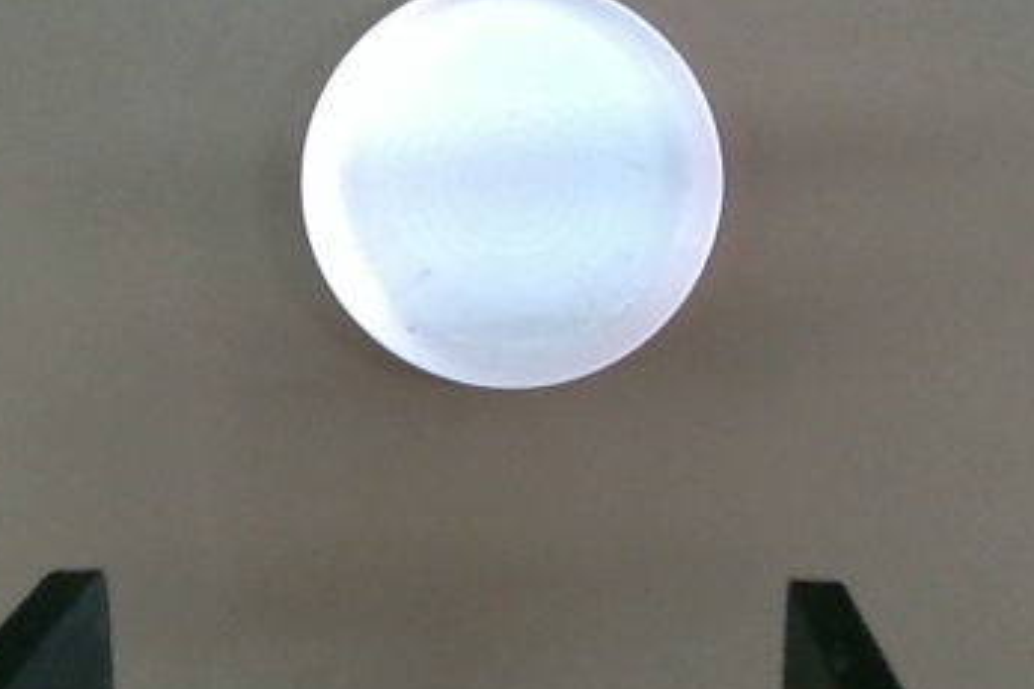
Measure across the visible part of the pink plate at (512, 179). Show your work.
Physical size ≈ 18.6 cm
Opposite edges: (301, 182), (723, 182)
Apparent size = 723 - 301 = 422 px
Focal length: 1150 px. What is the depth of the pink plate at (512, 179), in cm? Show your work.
Depth = focal length × physical size / apparent size = 1150 × 18.6 / 422 = 50.7 cm
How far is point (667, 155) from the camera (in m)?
0.520
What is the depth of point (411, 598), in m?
0.561
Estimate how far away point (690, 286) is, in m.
0.521
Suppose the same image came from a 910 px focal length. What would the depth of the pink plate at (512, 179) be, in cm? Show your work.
Depth = focal length × physical size / apparent size = 910 × 18.6 / 422 = 40.1 cm
